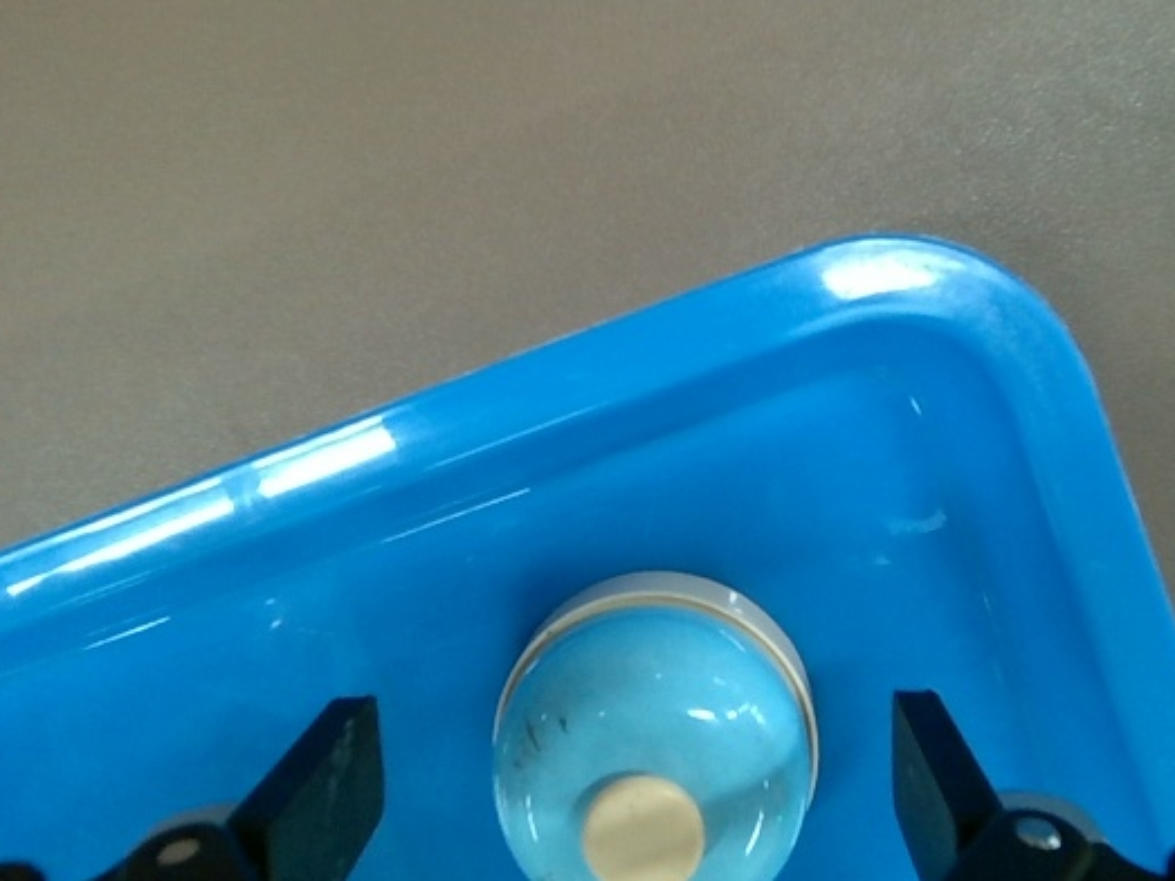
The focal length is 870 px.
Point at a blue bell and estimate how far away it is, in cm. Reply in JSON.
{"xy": [654, 740], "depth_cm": 14.6}
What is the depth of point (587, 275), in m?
0.180
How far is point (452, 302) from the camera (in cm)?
18.3
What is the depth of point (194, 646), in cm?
18.7
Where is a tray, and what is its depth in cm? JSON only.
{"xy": [1025, 392], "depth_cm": 14.5}
